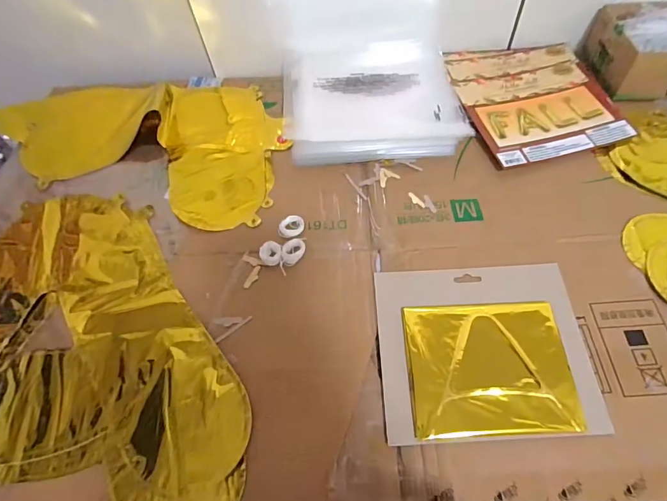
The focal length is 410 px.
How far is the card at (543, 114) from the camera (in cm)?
53.7
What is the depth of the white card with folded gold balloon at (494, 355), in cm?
38.1
